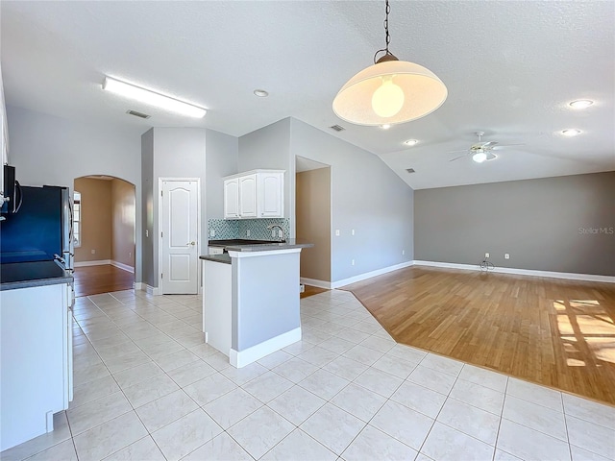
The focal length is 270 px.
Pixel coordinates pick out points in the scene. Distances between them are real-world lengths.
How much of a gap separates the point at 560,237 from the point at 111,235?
41.7 feet

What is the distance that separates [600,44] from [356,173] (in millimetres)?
4026

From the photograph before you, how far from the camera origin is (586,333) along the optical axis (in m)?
3.28

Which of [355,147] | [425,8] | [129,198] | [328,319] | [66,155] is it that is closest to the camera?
[425,8]

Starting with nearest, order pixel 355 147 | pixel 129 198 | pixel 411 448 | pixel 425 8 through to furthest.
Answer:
pixel 411 448 < pixel 425 8 < pixel 355 147 < pixel 129 198

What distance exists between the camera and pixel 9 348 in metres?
1.54

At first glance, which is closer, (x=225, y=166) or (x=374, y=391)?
(x=374, y=391)

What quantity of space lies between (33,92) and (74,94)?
52cm

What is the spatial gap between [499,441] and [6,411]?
112 inches

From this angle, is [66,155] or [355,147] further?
[355,147]

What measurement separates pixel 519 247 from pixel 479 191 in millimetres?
1780

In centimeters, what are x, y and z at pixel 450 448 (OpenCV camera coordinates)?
(82, 125, 157)

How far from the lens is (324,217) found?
549 centimetres

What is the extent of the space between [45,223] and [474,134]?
6.64 meters

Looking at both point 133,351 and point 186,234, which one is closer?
point 133,351

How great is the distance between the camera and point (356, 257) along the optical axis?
6074 mm

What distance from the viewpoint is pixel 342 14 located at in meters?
2.20

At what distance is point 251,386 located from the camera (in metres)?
2.16

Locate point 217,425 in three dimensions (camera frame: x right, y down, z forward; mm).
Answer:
(-567, 1234, 1728)

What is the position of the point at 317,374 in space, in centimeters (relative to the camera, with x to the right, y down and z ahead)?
(9, 123, 235)

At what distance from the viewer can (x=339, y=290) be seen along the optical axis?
17.5 feet

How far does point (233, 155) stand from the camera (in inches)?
219

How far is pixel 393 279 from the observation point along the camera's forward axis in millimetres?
6379
